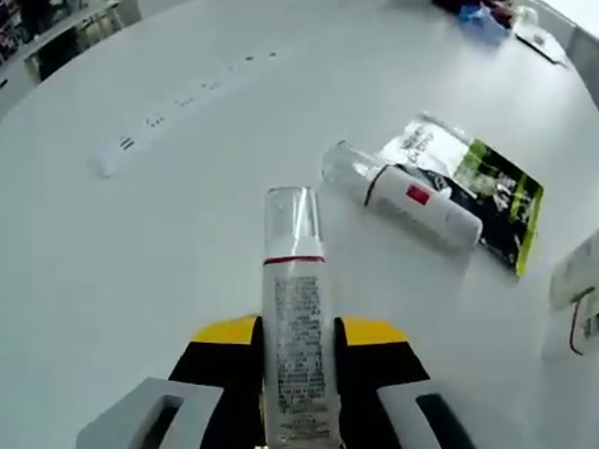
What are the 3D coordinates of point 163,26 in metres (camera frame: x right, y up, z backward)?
(-0.314, 0.449, -0.465)

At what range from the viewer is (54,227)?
0.19 meters

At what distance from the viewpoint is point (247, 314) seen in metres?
0.16

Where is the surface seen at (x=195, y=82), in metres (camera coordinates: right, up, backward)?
(-0.132, 0.178, -0.301)

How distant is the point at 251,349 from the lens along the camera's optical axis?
3.38 inches

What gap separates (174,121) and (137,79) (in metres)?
0.17

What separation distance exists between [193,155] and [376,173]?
0.518 feet

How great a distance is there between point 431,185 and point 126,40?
0.69m

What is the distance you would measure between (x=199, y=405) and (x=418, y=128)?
0.906ft

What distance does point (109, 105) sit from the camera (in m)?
0.29

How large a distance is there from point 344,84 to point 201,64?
0.20 metres

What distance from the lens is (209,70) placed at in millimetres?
316

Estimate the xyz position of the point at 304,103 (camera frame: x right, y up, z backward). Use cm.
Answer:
(0.5, 12.5, -26.8)

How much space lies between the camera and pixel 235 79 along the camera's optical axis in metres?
0.30

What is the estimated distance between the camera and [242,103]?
0.888 feet

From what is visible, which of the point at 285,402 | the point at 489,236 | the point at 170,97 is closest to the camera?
the point at 285,402

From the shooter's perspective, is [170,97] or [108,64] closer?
[170,97]

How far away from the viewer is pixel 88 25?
164.6 cm

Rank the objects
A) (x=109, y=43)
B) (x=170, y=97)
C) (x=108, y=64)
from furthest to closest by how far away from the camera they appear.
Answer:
(x=109, y=43) > (x=108, y=64) > (x=170, y=97)

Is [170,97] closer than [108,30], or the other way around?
[170,97]

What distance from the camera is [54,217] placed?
19.9cm

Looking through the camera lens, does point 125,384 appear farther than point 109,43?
No

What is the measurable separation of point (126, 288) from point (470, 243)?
0.24 m
